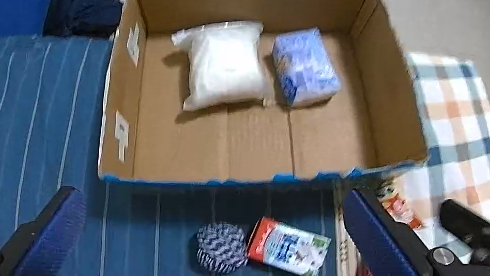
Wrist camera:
Suppose the blue pack was accidentally set down in the knitted ball's spot. To return it, should it go right or left in this view? -> right
Suppose the picture is mirrored left-to-right. Is the knitted ball then to the left or right of the blue pack? -> right
Zoomed in at the bottom of this image and scrolling up, which of the blue pack or the knitted ball comes into view first? -> the knitted ball
